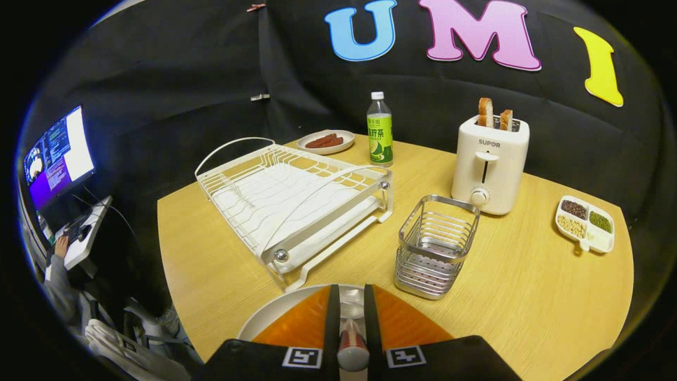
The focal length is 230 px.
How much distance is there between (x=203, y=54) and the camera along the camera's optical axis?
0.766 meters

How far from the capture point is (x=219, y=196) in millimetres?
513

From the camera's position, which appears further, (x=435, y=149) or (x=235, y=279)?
(x=435, y=149)

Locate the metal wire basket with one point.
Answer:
(436, 247)

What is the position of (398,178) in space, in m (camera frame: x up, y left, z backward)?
(0.032, -0.137, -0.513)

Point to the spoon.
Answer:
(352, 338)

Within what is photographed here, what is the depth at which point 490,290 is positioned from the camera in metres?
0.206

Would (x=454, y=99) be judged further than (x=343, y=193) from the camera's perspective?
Yes

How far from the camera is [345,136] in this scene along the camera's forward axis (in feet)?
2.564

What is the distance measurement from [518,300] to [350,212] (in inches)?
11.85

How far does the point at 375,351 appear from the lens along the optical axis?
68mm

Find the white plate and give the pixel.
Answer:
[271,314]

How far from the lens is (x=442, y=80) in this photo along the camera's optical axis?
557 millimetres

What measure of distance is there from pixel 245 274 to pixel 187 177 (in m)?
0.942

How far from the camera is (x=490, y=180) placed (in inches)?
12.11

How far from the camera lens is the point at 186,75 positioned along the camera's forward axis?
76.2cm

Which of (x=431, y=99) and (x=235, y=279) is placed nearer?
(x=235, y=279)

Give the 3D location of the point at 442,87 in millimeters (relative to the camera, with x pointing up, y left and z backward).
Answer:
(360, -303, -570)

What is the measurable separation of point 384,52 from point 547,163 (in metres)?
0.657

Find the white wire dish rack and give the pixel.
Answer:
[292, 205]

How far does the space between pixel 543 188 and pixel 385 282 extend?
1.572ft
